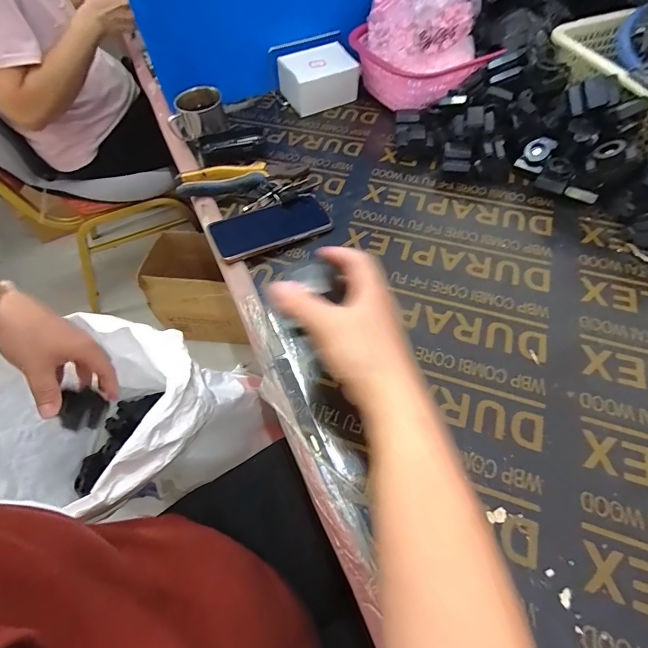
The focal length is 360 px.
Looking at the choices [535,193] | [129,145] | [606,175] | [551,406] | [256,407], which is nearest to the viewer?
[551,406]

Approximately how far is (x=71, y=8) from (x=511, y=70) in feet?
2.955

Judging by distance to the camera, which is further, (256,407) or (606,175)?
(256,407)

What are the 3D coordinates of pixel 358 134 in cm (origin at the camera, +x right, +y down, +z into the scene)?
(6.0, -33.2, 63.6)

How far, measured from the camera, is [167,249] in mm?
1165

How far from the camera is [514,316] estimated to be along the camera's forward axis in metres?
0.428

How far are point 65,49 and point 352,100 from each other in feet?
1.904

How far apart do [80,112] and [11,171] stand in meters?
0.254

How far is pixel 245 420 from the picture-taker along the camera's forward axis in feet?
2.107

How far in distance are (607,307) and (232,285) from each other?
0.453 m

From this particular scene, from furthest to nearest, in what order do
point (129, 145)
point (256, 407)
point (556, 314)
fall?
point (129, 145) → point (256, 407) → point (556, 314)

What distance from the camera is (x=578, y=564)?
30.2cm

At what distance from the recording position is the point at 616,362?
39.3 cm

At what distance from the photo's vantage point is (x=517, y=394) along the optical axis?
0.379 meters

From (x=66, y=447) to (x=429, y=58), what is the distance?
97.4cm

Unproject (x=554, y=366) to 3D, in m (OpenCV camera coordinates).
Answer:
(0.246, 0.045, 0.394)

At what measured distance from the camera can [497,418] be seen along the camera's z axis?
0.367 meters

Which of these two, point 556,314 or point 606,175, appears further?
point 606,175

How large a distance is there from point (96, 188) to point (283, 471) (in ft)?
3.001

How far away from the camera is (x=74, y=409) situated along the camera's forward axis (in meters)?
0.425

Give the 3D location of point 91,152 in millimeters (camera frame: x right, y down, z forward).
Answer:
(-576, -425, 891)

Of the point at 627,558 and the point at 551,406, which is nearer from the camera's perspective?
the point at 627,558

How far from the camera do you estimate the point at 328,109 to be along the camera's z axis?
676 millimetres
